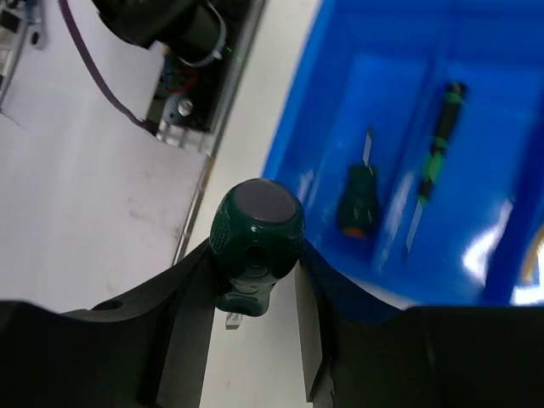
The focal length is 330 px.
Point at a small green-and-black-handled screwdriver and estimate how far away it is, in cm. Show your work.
Position in the image: (454, 98)
Edges: (411, 247), (459, 82)
Span in pixels = sqrt((459 - 411)^2 + (247 - 82)^2) = 172 px
Actual span: about 13.7 cm
Depth = focal length * actual span / span in pixels = 330 * 13.7 / 172 = 26.3 cm
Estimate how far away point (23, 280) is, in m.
0.50
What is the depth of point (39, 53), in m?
0.55
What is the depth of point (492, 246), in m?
0.25
